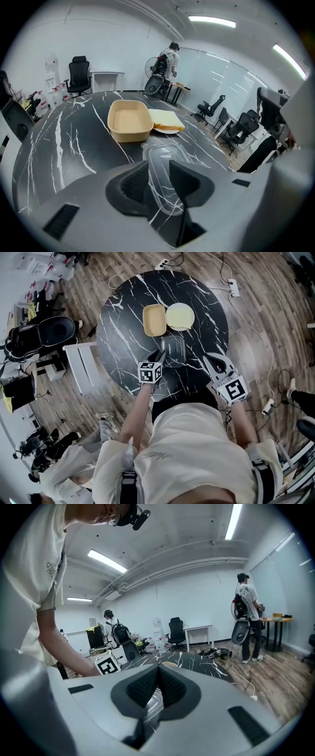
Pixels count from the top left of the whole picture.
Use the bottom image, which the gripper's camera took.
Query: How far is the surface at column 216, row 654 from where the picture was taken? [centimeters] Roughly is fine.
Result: 137 centimeters
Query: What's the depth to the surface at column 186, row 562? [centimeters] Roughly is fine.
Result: 172 centimeters
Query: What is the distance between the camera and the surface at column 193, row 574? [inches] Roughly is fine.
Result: 87 inches
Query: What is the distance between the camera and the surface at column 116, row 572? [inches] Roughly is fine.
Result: 95 inches
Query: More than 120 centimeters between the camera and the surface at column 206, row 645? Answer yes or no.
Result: yes
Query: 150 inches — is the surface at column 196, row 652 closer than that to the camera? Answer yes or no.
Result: yes
